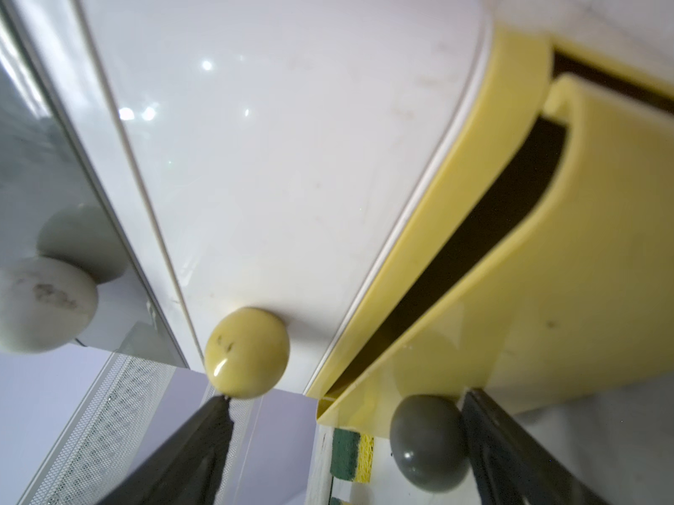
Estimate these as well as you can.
you're the gripper. is the white knob at x=33, y=302 less than 200 mm from your fingertips? Answer: Yes.
